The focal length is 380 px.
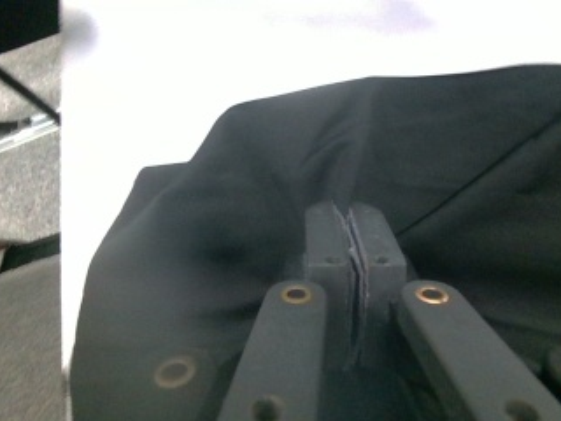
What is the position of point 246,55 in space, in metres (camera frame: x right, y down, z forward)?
(-0.015, -0.071, 0.174)

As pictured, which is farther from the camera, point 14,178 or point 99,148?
point 14,178

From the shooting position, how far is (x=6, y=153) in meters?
1.170

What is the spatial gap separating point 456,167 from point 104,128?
0.475ft

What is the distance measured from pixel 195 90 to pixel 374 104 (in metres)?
0.080

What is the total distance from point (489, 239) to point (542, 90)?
2.29 inches

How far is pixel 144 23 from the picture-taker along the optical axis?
195mm

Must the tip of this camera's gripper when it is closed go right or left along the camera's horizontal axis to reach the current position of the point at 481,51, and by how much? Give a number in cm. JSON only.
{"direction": "right", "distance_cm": 6.6}

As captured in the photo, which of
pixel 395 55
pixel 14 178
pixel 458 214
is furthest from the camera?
pixel 14 178

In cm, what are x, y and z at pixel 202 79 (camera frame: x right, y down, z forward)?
(-3.4, -5.8, 17.3)

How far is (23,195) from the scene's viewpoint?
42.81 inches

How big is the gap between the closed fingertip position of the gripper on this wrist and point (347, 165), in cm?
3.1

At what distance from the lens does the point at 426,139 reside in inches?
5.24

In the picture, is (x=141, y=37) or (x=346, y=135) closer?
(x=346, y=135)

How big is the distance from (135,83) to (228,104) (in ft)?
0.157

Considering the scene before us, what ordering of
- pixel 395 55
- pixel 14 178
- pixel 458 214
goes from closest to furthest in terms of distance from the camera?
pixel 458 214 → pixel 395 55 → pixel 14 178

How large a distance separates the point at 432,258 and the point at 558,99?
72 mm

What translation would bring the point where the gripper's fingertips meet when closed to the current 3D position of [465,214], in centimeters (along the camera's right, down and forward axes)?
(4.3, -0.5, 0.6)

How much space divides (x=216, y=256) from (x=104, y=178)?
66mm

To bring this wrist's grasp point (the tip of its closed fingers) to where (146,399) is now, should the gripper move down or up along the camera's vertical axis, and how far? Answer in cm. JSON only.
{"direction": "down", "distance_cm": 1.9}

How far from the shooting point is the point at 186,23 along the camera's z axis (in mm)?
190

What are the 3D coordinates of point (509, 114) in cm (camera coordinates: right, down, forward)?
(7.8, -3.3, 12.4)

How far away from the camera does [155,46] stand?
187mm

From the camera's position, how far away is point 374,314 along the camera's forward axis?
7.8 cm

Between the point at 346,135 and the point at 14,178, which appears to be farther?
the point at 14,178

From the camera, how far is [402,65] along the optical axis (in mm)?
153

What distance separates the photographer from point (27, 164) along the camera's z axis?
3.725ft
